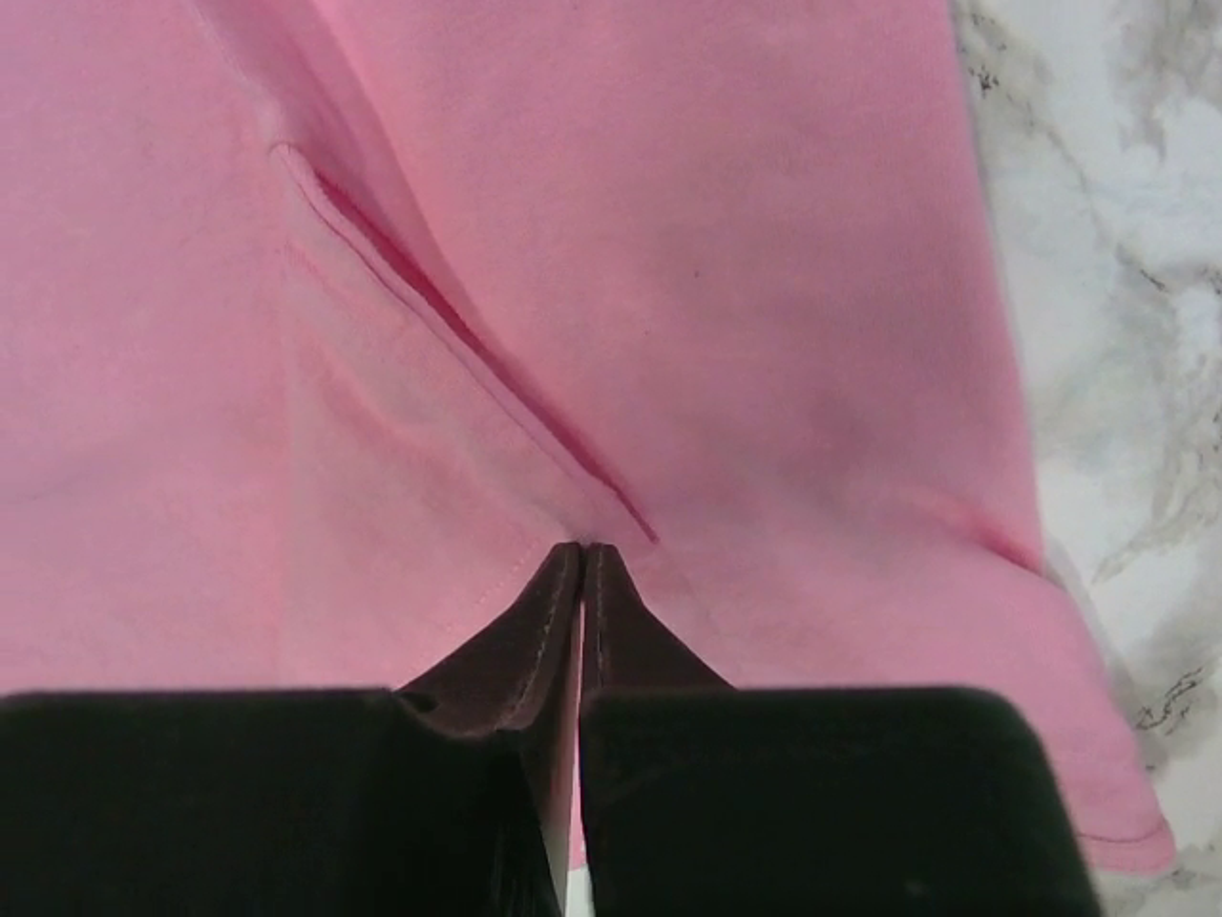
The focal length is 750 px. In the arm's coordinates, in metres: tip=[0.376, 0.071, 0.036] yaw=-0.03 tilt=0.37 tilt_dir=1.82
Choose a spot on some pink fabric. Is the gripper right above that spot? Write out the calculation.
Pink fabric: at (401, 295)
Going straight down, the gripper lands at: (593, 527)
Error right in the image ≈ -0.034 m
Error up in the image ≈ 0.049 m
Image right, in the arm's axes = (cos(yaw), sin(yaw)) = (cos(-0.03), sin(-0.03)) = (1.000, -0.030)
Image up, in the arm's axes = (-sin(yaw), cos(yaw)) = (0.030, 1.000)
Move = error right × image right + error up × image up = -0.034 × (1.000, -0.030) + 0.049 × (0.030, 1.000) = (-0.033, 0.050) m
New position = tip + move = (0.376, 0.071) + (-0.033, 0.050) = (0.343, 0.121) m
Distance to move = √((-0.033)² + 0.050²) = 0.060 m
Lined up (within 0.02 m)? 0.060 ≥ 0.02, so no
